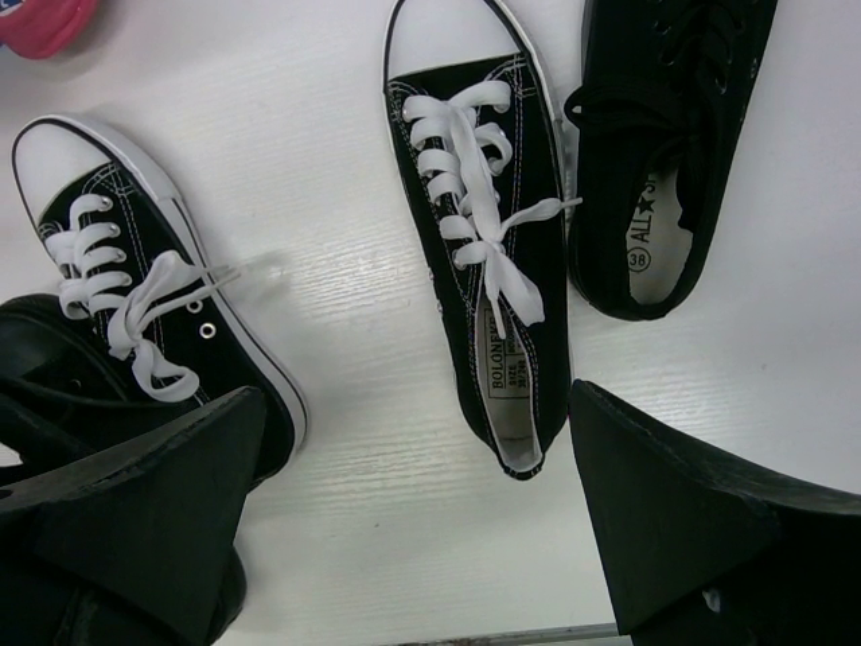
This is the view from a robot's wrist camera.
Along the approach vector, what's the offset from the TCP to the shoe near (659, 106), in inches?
Approx. 5.2 inches.
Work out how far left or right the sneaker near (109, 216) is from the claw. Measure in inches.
Approximately 7.2 inches left.
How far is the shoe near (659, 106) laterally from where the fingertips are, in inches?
That's 4.0 inches right.
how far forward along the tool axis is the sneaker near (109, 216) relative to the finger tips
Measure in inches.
Roughly 6.5 inches ahead of the tips.
